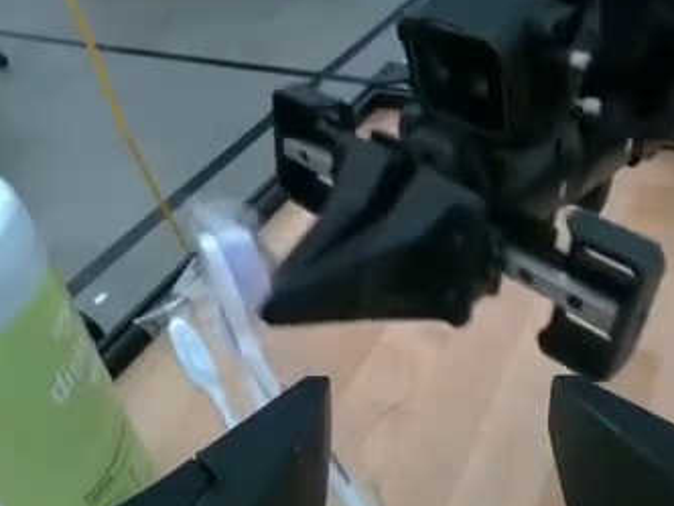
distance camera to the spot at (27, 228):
277 millimetres
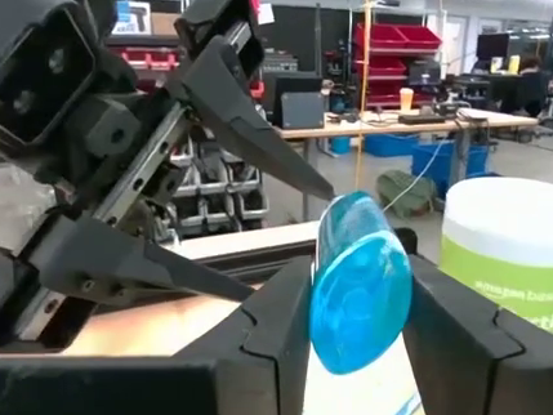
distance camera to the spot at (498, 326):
64 millimetres
